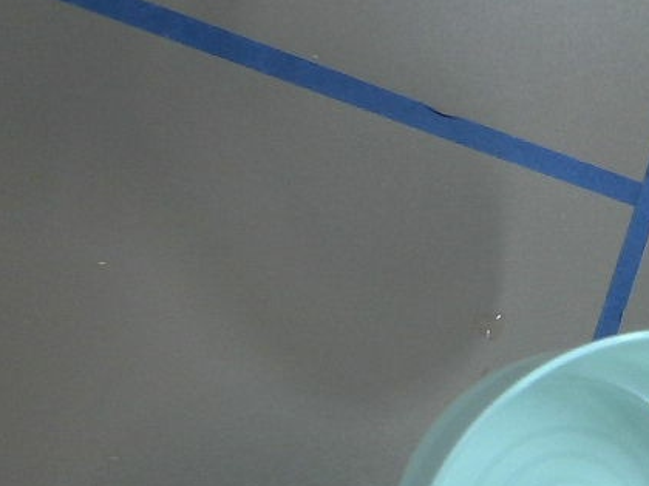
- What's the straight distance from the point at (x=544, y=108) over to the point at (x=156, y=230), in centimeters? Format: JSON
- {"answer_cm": 15.6}
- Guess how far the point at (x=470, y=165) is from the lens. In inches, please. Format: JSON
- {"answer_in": 10.9}
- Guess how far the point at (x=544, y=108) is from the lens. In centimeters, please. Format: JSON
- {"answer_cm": 27.9}
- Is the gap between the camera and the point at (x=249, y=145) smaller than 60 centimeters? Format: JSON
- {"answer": true}
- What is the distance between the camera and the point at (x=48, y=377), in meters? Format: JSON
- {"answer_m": 0.259}
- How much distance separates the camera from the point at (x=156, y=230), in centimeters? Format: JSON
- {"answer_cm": 26.1}
